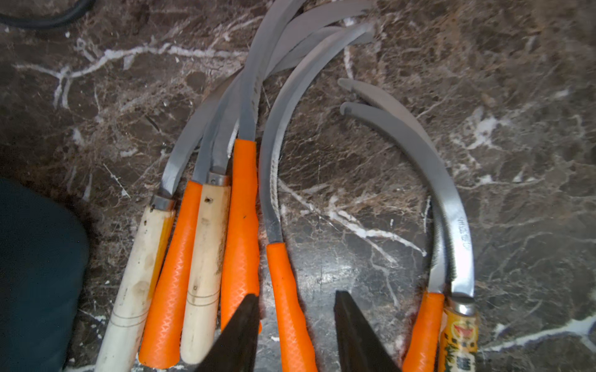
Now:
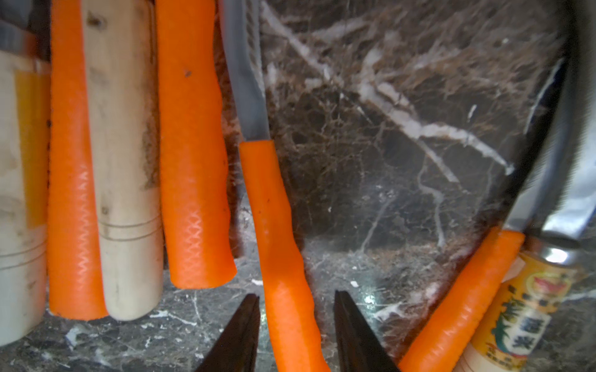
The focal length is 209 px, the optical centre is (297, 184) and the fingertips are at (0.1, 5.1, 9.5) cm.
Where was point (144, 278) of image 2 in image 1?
[207, 333]
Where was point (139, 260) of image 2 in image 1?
[206, 319]
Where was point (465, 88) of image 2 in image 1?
[384, 211]
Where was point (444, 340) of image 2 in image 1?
out of view
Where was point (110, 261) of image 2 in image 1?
[191, 319]
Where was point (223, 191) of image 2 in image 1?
[256, 273]
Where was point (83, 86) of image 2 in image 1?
[194, 224]
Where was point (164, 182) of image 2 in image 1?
[225, 269]
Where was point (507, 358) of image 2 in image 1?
out of view
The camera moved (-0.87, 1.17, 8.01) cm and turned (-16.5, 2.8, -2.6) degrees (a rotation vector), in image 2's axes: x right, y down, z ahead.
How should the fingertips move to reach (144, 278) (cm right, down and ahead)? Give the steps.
Match in image 1: (207, 333)
Lens distortion: small
Corrected for the turn = (207, 333) rotated by (16.5, -2.8, 2.6) degrees = (203, 254)
Parallax in x = 203 - 144 = 59 px
Pixels from centre = 203 - 297 = -94 px
Depth = (focal length * move right - pixels from centre * move ahead) / parallax = (209 * (-0.87) - (-94) * 8.01) / 59 = (-181.83 - (-752.94)) / 59 = 571.11 / 59 = 9.7 cm
Right of the camera: about -7.1 cm
Down from the camera: about 4.1 cm
From the fingertips = (right, down, depth) - fingertips = (-7.1, 4.1, 9.7) - (0.1, 5.1, 9.5) = (-7.2, -1.0, 0.2) cm
Between the fingers? no
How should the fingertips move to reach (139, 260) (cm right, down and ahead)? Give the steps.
Match in image 1: (206, 319)
Lens distortion: small
Corrected for the turn = (206, 319) rotated by (16.5, -2.8, 2.6) degrees = (202, 243)
Parallax in x = 202 - 139 = 63 px
Pixels from centre = 202 - 297 = -95 px
Depth = (focal length * move right - pixels from centre * move ahead) / parallax = (209 * (-0.87) - (-95) * 8.01) / 63 = (-181.83 - (-760.95)) / 63 = 579.12 / 63 = 9.2 cm
Right of the camera: about -7.0 cm
Down from the camera: about 3.1 cm
From the fingertips = (right, down, depth) - fingertips = (-7.0, 3.1, 9.2) - (0.1, 5.1, 9.5) = (-7.1, -2.0, -0.3) cm
Between the fingers? no
